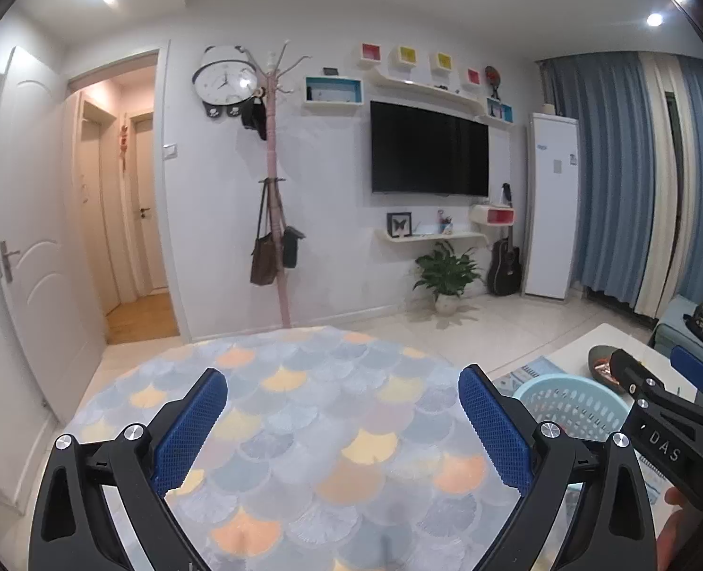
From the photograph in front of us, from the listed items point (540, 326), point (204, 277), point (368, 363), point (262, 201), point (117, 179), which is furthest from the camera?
point (117, 179)

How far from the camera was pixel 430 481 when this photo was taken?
209mm

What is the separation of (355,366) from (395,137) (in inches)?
67.24

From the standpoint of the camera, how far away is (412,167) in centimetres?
179.1

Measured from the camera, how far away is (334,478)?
0.716 ft

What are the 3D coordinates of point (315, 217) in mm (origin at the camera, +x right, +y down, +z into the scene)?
(-216, -413, 1736)

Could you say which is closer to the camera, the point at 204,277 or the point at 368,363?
the point at 368,363

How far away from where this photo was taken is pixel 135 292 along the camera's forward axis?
2506 millimetres

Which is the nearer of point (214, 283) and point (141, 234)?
point (214, 283)

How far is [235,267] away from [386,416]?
1563 mm

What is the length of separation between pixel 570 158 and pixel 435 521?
272.4cm

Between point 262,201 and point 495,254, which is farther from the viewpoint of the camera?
point 495,254

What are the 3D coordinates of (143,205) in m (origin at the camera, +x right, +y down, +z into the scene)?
(-2.218, -0.868, 2.444)

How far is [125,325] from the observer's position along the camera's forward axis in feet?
6.395

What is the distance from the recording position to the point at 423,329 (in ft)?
6.258

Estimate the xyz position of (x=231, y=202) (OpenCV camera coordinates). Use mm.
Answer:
(-684, -480, 1524)

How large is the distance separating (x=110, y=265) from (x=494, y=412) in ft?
10.924

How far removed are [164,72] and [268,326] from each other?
1788mm

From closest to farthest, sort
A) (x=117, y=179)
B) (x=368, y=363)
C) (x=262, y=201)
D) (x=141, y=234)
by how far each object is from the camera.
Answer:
1. (x=368, y=363)
2. (x=262, y=201)
3. (x=117, y=179)
4. (x=141, y=234)

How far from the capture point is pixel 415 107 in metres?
1.662

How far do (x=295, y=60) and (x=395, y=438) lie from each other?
75.73 inches

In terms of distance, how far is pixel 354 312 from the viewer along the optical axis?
2029 mm

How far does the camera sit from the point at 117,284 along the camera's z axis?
2.343m
